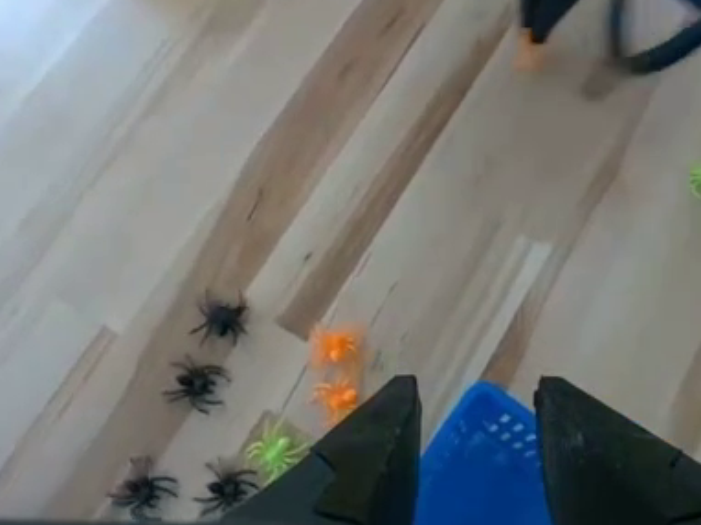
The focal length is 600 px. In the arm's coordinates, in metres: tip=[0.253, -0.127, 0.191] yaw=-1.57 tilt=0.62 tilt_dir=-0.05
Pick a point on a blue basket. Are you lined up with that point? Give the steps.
Blue basket: at (479, 502)
Spot straight below the gripper: (443, 442)
Offset right in the image: about 0.021 m
Offset up in the image: about -0.027 m
Image right, in the arm's axes = (cos(yaw), sin(yaw)) = (cos(-1.57), sin(-1.57)) = (0.001, -1.000)
Image up, in the arm's axes = (-sin(yaw), cos(yaw)) = (1.000, 0.001)
Move = offset right * image right + offset up * image up = 0.021 * (0.001, -1.000) + (-0.027) * (1.000, 0.001) = (-0.027, -0.021) m
Target = tip + move = (0.253, -0.127) + (-0.027, -0.021) = (0.226, -0.148) m
Distance to move = sqrt((-0.027)^2 + (-0.021)^2) = 0.034 m
Lined up (within 0.02 m)? 0.034 >= 0.02, so no
